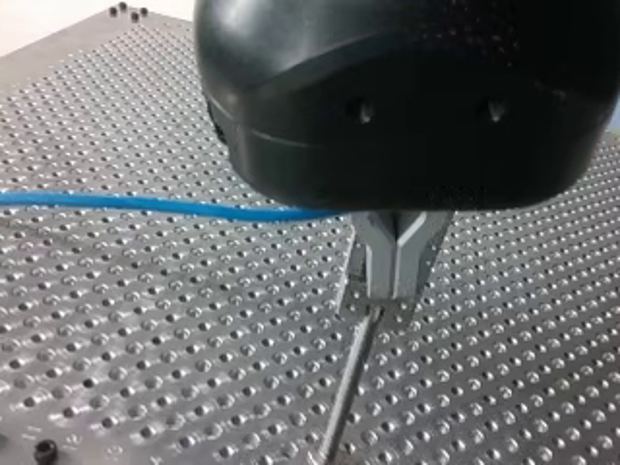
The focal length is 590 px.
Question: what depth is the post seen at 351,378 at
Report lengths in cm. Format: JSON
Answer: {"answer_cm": 26}

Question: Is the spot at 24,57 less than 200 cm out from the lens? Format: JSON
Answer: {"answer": true}

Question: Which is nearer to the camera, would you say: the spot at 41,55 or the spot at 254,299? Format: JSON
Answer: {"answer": "spot at 254,299"}

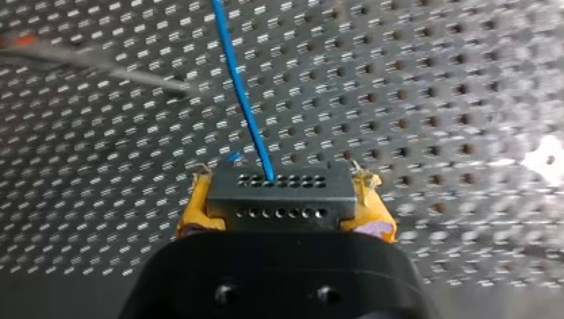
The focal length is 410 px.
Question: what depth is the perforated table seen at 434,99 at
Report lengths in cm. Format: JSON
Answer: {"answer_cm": 29}

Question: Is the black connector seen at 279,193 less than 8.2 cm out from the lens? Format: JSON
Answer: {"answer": false}

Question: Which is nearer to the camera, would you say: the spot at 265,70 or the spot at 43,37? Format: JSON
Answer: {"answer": "spot at 265,70"}

